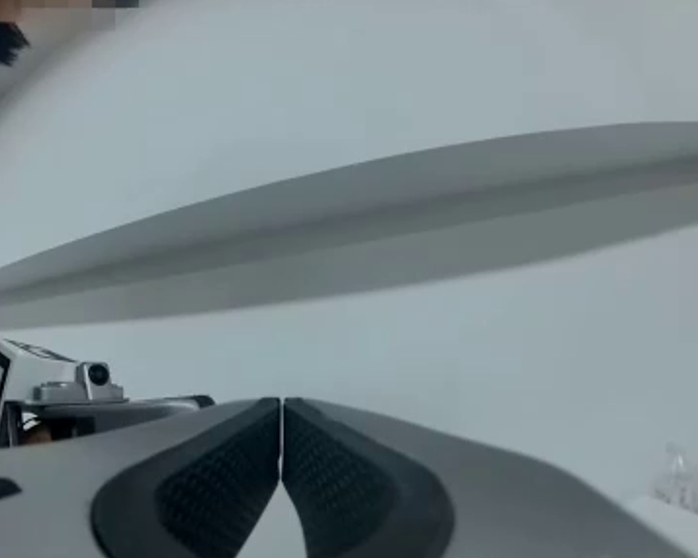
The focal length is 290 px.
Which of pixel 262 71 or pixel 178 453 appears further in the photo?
pixel 262 71

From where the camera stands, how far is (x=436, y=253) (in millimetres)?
588

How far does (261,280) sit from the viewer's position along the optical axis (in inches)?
24.72

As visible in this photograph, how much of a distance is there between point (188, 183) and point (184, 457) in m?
0.54

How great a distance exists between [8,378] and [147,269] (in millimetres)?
649

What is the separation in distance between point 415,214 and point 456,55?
31.9cm

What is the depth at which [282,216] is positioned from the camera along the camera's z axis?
22.34 inches

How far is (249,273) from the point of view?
0.63 m

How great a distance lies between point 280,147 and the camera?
0.47 metres

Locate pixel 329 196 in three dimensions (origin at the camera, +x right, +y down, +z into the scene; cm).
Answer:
(-3.2, -14.8, 52.3)

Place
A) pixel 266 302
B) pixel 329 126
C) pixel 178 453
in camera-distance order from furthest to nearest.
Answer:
pixel 266 302 > pixel 329 126 > pixel 178 453

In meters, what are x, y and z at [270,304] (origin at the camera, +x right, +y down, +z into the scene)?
(-0.165, 0.056, 0.614)

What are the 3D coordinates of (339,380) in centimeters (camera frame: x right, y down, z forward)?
(-1.4, 19.5, 56.1)

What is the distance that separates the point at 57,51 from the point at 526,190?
239.4 centimetres

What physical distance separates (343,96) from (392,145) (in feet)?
0.49

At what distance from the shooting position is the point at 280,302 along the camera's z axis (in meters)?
0.61

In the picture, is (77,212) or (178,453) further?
(77,212)

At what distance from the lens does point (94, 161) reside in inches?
21.99

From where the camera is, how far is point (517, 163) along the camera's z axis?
1.622 ft

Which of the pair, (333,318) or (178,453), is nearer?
(178,453)

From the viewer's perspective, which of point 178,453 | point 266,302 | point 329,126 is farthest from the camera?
point 266,302

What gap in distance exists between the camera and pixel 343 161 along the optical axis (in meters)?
0.44

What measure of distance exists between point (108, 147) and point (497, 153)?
0.88 meters
